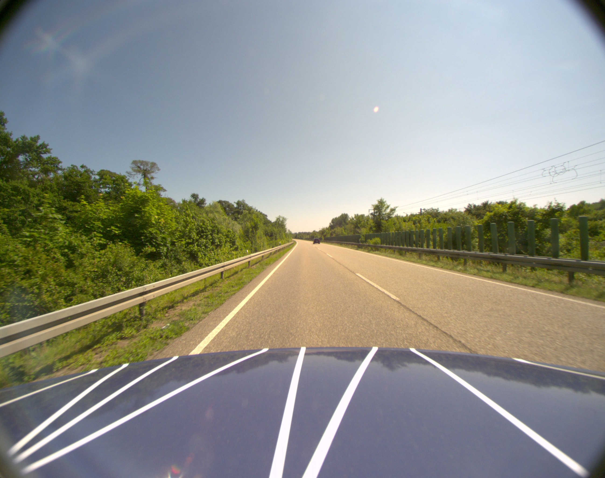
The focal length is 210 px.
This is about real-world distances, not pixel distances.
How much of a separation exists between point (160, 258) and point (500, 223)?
17632mm

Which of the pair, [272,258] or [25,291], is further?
[272,258]

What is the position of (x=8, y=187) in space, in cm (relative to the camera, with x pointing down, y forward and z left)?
(-471, 1872, 2598)

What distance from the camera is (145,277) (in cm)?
689

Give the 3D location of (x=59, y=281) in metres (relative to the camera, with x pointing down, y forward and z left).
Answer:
(0.98, 5.28, 6.07)

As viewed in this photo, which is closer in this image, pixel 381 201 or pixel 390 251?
pixel 390 251

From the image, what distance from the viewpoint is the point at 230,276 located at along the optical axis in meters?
10.2

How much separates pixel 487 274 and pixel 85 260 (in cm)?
1443

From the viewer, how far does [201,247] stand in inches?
495

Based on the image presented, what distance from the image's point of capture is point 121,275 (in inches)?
253

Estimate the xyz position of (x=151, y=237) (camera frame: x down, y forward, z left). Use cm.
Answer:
(-14, 872, 625)

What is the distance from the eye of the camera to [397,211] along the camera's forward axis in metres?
29.6

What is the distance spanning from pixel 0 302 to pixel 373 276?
11.0 m

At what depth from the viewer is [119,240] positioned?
8.13 m

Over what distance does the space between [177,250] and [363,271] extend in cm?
875

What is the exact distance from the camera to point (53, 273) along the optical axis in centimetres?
524

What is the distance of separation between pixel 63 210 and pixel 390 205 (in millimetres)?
46251

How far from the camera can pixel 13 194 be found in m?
19.1

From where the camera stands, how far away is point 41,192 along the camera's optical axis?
2229 centimetres

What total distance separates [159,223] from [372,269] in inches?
421

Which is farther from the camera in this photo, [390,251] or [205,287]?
[390,251]

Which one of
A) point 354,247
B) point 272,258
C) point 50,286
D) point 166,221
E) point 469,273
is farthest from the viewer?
point 354,247

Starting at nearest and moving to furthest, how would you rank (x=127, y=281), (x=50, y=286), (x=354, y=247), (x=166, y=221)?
(x=50, y=286)
(x=127, y=281)
(x=166, y=221)
(x=354, y=247)
